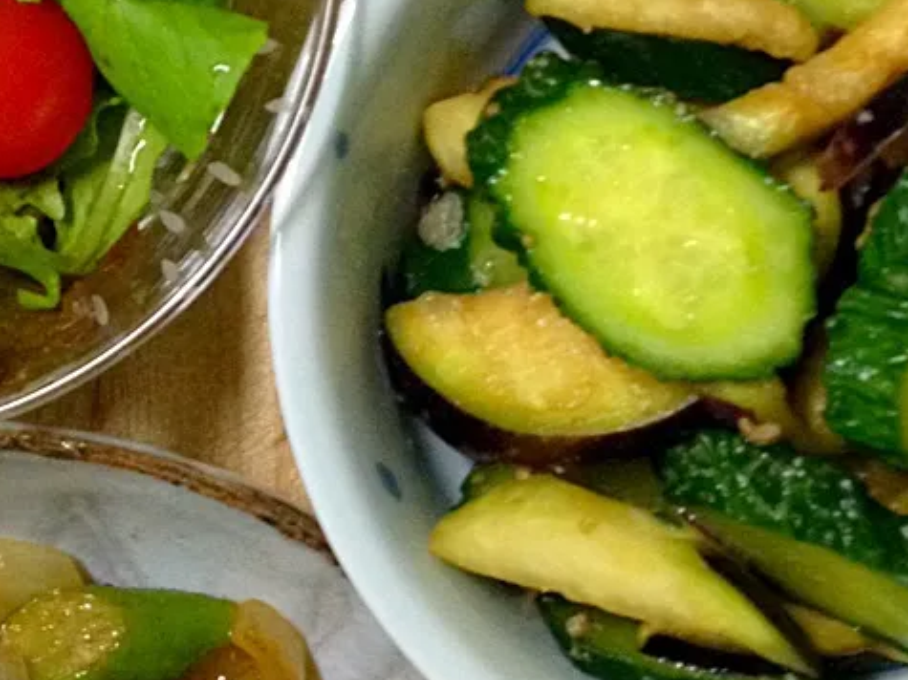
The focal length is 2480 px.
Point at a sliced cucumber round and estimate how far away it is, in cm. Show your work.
Location: (645, 224)
Endpoints: (496, 102), (798, 350)
Size in the image = √((798 - 496)² + (350 - 102)²) = 391 px
Real size ≈ 4.9 cm
Distance from the camera = focal length × real size / size in the image = 2480 × 4.9 / 391 = 31.1 cm
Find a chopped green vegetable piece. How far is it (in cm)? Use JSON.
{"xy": [847, 552], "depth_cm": 31.2}
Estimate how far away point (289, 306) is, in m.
0.322
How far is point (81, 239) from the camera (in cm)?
35.9
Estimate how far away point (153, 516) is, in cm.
37.0
